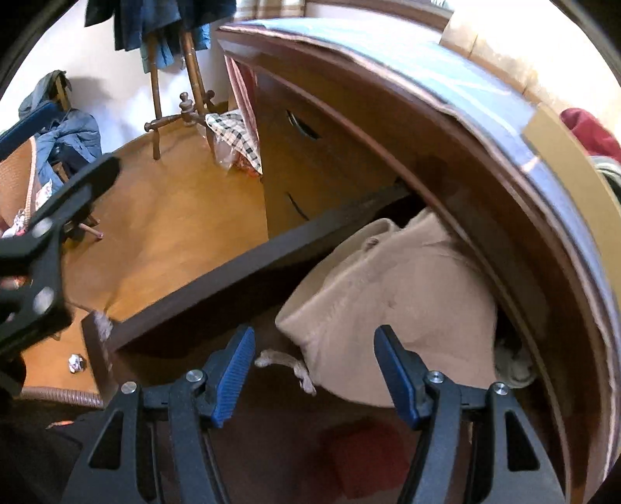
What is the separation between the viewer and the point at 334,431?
137 mm

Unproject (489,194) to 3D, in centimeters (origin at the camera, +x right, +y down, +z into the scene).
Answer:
(6.9, -2.8, 7.1)

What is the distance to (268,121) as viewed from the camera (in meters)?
0.30

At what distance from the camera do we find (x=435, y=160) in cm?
9.0

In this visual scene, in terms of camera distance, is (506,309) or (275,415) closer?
(506,309)

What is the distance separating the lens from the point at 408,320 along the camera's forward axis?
0.13m

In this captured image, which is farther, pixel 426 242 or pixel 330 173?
pixel 330 173

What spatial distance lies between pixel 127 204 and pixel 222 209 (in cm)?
58.3

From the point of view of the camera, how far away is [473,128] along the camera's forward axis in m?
0.06

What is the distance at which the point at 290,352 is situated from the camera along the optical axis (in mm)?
154

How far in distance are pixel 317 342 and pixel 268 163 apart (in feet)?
1.15

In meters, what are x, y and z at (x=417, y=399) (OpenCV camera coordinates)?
(0.033, 0.042, 0.063)

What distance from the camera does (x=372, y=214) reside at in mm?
125

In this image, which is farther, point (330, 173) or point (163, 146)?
point (163, 146)

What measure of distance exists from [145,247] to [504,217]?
1114 millimetres

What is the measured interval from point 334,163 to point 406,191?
11.0cm

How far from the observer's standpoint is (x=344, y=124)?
135 millimetres
